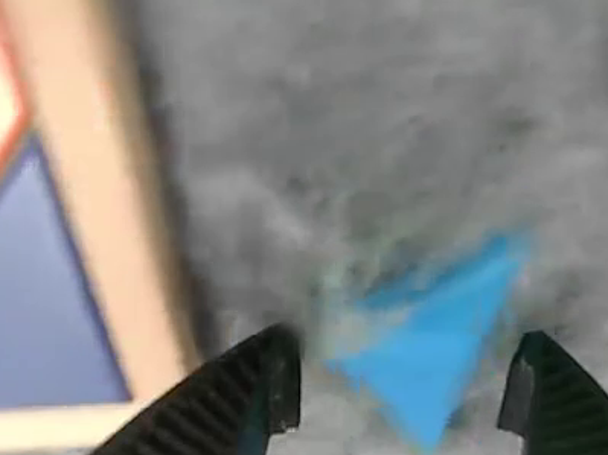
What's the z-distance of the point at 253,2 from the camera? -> ~3.6 in
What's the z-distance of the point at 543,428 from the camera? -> ~3.8 in
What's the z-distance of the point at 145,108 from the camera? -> ~3.9 in
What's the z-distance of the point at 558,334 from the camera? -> ~4.8 in
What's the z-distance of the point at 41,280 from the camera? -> ~4.3 in
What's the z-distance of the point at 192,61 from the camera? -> ~3.8 in
